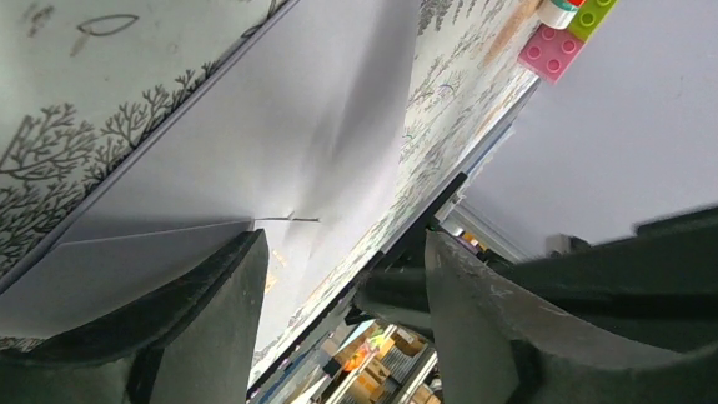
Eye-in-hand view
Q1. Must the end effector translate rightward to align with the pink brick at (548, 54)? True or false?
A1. True

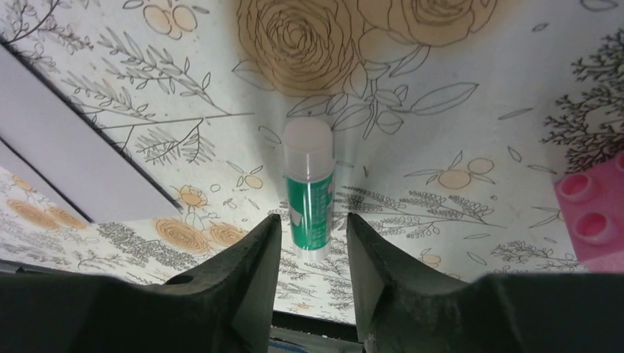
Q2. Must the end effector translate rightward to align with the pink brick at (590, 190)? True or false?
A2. True

